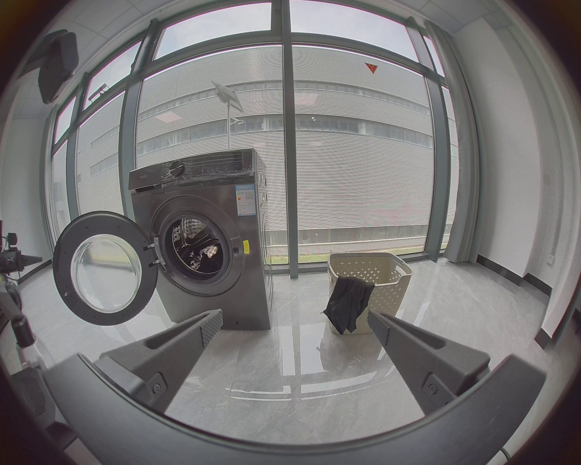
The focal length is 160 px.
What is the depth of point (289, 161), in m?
0.994
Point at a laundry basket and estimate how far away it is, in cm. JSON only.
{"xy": [386, 270], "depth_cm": 78.9}
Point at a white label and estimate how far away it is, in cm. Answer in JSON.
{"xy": [245, 191], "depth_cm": 53.2}
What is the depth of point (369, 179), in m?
1.178
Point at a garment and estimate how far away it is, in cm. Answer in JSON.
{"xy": [352, 293], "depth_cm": 55.9}
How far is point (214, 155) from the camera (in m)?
0.493
